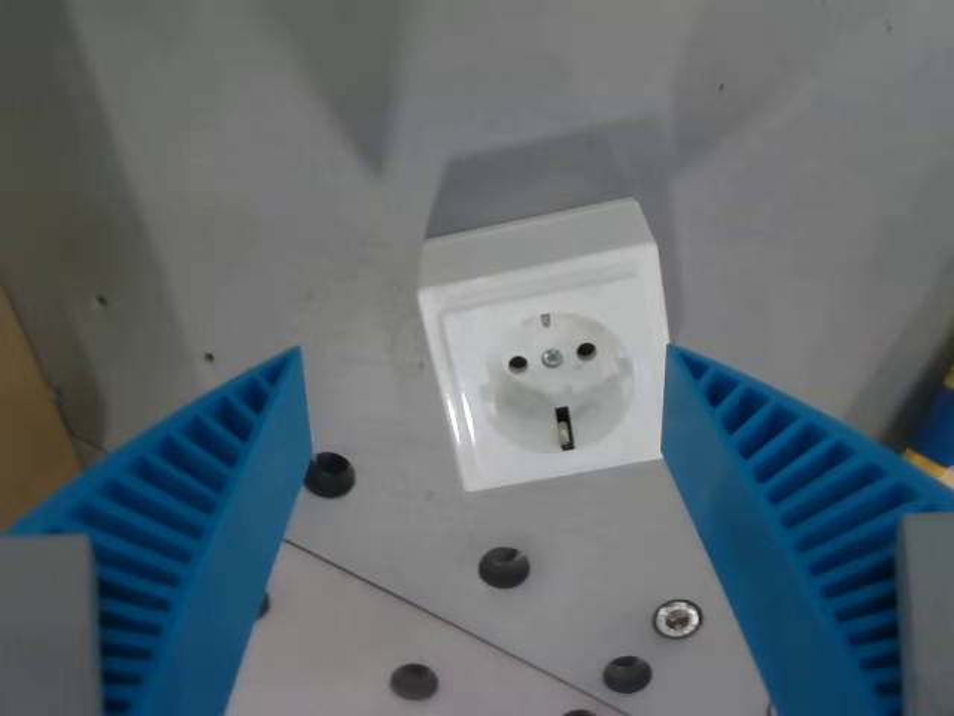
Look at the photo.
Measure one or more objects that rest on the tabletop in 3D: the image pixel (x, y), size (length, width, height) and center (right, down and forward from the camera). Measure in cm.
white power socket: [547, 336]; [6.0, 6.0, 5.2]; [2.0, -0.6, 25.4] cm

